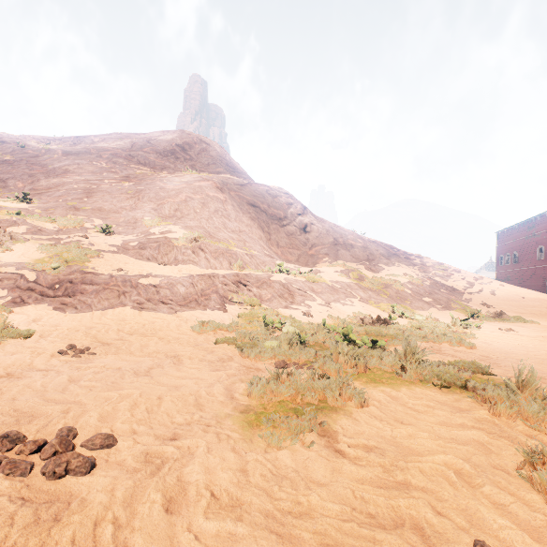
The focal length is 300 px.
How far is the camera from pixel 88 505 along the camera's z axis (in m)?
1.65

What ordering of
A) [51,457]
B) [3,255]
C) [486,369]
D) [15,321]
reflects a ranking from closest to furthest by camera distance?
[51,457] < [486,369] < [15,321] < [3,255]

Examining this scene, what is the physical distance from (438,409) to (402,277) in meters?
18.0

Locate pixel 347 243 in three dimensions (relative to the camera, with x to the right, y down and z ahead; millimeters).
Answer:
(6043, -2420, 24967)

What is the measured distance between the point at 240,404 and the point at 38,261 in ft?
30.7

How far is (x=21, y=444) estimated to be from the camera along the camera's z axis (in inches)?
87.0

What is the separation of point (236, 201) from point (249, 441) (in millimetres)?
20218

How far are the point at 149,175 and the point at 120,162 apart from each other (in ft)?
22.7

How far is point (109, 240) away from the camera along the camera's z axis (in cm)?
1268

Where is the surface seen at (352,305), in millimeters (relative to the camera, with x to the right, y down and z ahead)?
(3379, 1394, 12919)

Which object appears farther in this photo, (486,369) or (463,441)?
(486,369)

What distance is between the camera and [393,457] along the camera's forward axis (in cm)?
235

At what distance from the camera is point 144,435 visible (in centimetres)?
245

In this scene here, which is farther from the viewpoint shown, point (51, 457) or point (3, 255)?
point (3, 255)

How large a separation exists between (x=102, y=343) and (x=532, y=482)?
623 cm

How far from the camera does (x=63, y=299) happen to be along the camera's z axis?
7.90m

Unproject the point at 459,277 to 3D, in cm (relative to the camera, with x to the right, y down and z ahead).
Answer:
(1466, 35, 2408)

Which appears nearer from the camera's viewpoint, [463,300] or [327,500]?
[327,500]

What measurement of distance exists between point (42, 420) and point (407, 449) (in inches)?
126

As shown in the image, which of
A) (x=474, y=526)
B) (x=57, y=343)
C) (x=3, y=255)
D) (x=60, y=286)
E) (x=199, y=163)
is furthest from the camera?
(x=199, y=163)

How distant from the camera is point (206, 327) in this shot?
749 centimetres

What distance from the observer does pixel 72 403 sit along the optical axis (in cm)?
302

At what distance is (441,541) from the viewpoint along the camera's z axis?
1.55 m
